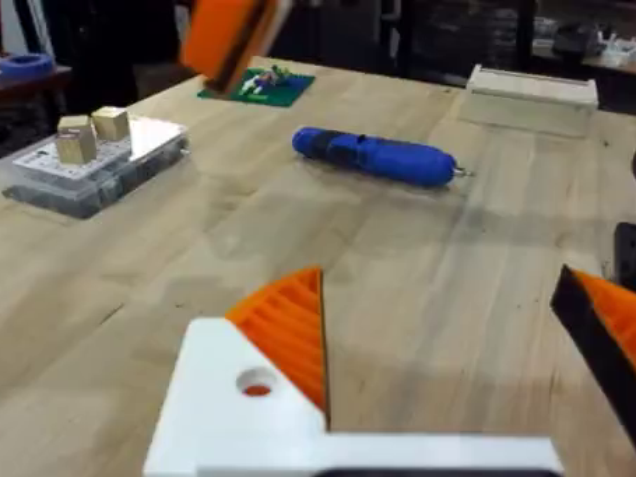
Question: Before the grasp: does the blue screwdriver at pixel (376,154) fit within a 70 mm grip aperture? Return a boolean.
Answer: true

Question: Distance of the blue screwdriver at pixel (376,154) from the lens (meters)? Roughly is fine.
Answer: 0.60

